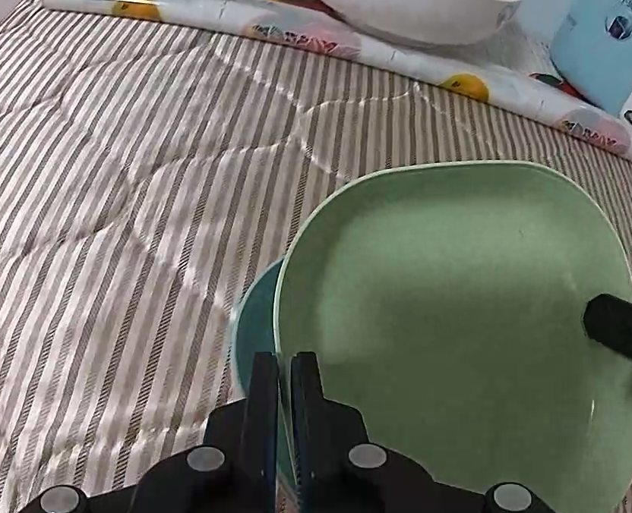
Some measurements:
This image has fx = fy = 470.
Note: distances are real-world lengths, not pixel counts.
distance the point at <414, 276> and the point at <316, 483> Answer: About 9.7cm.
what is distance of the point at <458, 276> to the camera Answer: About 16.3cm.
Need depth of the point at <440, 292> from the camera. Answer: About 16.1cm.
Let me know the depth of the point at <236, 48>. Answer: About 30.1cm.
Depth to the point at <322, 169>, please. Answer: About 25.8cm.
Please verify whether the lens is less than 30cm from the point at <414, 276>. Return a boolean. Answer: True
